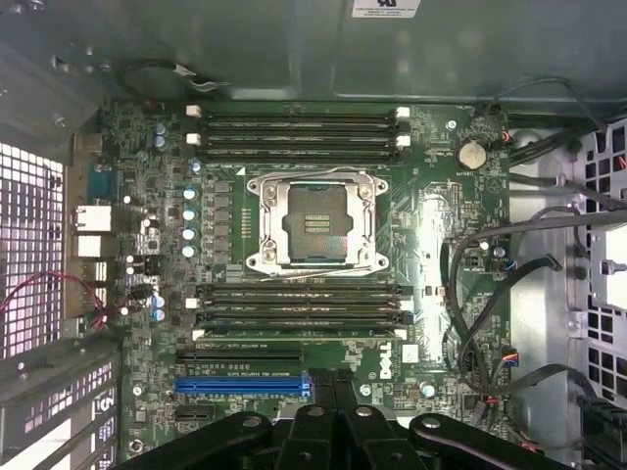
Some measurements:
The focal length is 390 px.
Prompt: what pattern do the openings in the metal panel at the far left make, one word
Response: Grid

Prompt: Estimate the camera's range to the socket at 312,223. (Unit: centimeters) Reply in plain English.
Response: The socket at 312,223 sits 28.2 cm from the camera.

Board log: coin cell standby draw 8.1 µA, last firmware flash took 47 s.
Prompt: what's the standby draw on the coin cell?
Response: 8.1 µA

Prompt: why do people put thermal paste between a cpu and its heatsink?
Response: It fills tiny air gaps so heat moves from the CPU to the heatsink more efficiently.

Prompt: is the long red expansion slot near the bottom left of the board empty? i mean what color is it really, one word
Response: Blue

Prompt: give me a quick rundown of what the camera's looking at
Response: It's a top-down view into an open metal computer case with a green motherboard mounted inside. The CPU socket sits near the middle with banks of memory slots above and below it, and black cables run down the right side. A black gripper reaches in from the bottom edge.

